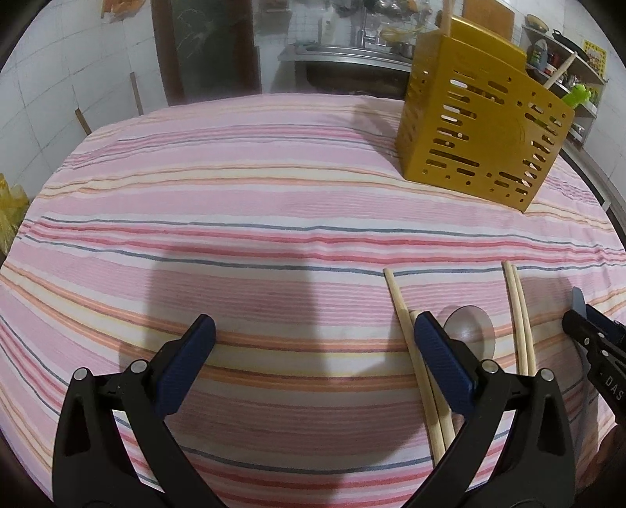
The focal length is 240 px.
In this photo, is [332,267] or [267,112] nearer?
[332,267]

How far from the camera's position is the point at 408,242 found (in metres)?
0.147

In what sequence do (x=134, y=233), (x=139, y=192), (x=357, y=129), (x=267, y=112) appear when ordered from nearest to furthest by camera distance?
(x=134, y=233) < (x=139, y=192) < (x=357, y=129) < (x=267, y=112)

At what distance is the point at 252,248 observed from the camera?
0.465ft

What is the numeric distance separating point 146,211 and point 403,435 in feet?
0.731

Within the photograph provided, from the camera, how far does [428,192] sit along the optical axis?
180 millimetres

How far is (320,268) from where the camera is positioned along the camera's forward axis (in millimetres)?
135

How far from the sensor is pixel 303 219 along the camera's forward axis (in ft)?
0.512

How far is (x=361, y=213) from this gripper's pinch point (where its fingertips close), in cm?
7.4

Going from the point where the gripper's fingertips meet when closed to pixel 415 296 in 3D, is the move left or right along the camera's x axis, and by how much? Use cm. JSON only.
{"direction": "right", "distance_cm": 5.7}

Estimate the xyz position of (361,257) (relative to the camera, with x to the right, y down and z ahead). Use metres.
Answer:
(0.028, 0.005, 0.140)

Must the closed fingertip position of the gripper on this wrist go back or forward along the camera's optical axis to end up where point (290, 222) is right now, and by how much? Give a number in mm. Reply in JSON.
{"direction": "forward", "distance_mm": 24}

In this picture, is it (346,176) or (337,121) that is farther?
(337,121)

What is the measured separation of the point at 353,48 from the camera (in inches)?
34.73

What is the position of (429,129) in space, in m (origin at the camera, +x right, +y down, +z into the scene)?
(0.089, -0.091, 0.153)

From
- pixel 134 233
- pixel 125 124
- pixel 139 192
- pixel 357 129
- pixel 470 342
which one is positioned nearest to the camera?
pixel 470 342

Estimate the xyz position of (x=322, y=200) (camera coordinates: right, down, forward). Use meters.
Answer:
(0.007, -0.034, 0.167)

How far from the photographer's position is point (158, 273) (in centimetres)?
12.7

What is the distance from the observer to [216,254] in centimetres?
13.8

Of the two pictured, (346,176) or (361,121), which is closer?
(346,176)

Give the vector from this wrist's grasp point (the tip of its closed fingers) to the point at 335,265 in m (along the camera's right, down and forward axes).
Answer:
(0.013, -0.025, 0.006)

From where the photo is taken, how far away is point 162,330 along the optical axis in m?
0.108

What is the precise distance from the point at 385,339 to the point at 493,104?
183 millimetres

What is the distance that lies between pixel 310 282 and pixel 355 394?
0.207ft

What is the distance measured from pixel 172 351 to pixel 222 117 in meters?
0.278

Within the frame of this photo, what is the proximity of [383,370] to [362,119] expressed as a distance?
26.2 cm

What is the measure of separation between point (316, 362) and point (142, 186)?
0.666 feet
